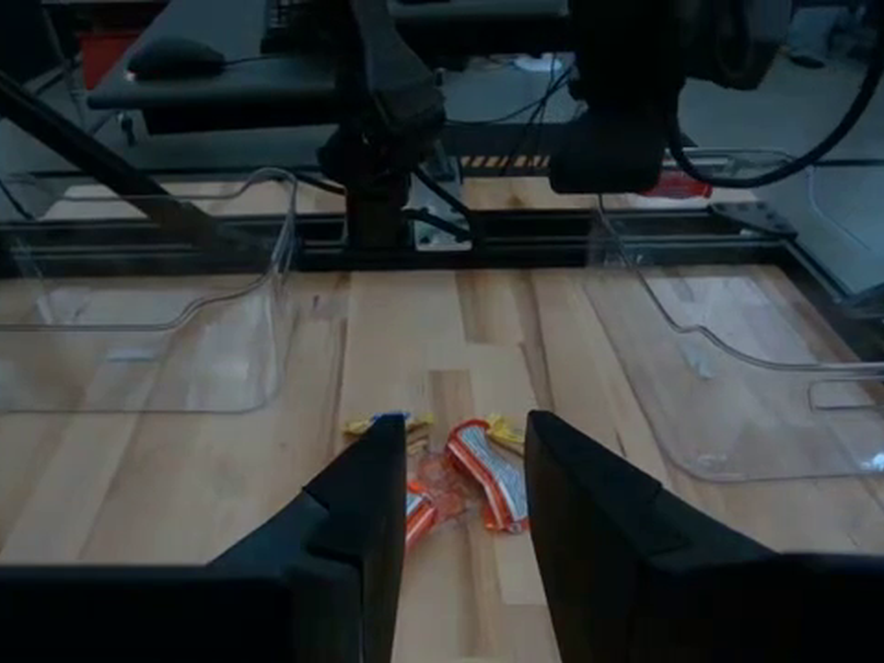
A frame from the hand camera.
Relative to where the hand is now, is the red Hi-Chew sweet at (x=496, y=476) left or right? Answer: Right
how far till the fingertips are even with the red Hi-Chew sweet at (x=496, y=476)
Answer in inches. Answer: 8 inches
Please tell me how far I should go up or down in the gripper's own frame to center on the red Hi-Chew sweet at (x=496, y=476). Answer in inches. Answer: Down: 6 inches
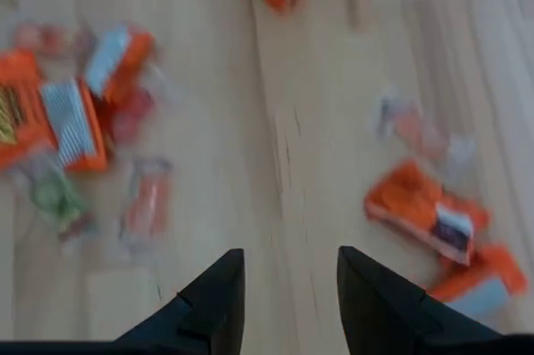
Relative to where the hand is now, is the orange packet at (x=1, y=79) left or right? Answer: Left
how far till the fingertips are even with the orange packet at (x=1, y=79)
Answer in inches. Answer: 7 inches
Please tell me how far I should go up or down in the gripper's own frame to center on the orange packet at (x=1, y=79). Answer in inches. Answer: Up: 2 inches
